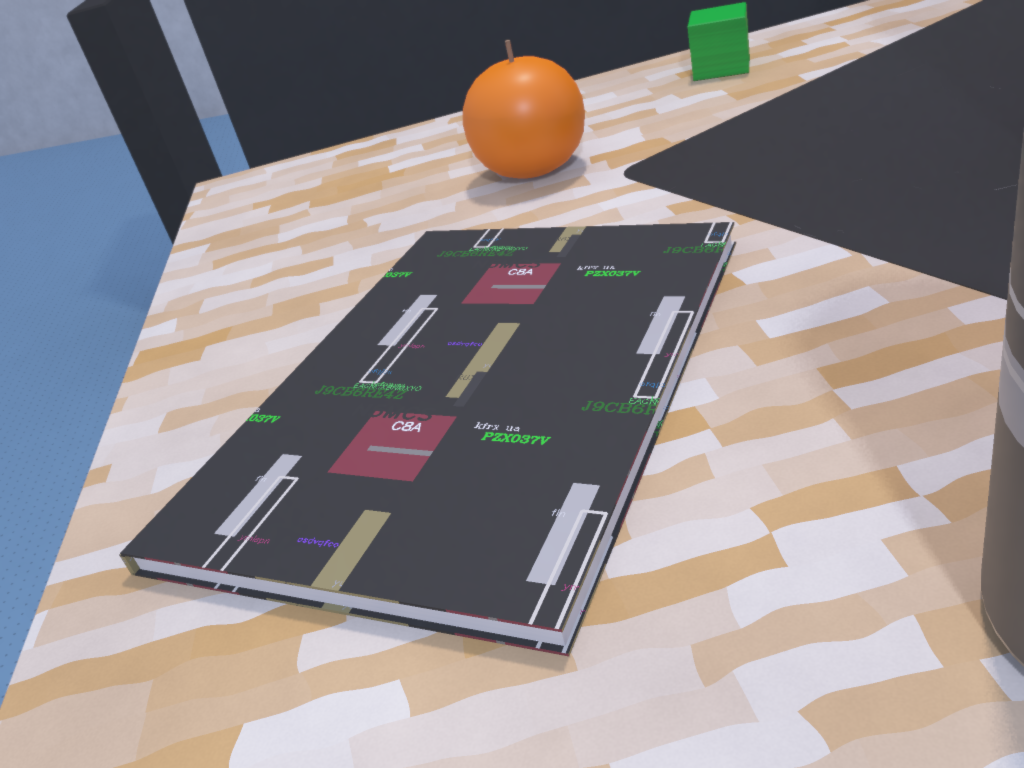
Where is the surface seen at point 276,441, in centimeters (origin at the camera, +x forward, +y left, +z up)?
(29.8, 7.7, -1.9)

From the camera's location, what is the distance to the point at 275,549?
0.253 m

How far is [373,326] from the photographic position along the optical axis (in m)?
0.351

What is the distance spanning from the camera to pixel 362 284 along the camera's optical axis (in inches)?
16.02

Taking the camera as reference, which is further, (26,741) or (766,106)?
(766,106)

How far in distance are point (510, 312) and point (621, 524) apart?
0.116m

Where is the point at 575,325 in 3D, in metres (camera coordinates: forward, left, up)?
(0.318, -0.022, 0.021)

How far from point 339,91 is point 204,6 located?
12.9 centimetres

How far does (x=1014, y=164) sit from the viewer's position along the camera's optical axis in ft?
1.200

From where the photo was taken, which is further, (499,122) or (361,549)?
(499,122)

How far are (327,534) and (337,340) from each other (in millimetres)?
112

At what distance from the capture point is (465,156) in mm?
519

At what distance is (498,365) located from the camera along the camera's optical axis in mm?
307

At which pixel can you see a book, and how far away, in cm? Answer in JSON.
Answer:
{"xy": [457, 436], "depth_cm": 27.9}

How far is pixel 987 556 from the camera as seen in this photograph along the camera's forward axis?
188 millimetres

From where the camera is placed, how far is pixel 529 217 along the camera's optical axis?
42.8 cm

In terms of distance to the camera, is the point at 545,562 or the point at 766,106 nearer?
the point at 545,562

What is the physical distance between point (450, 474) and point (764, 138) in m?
0.272
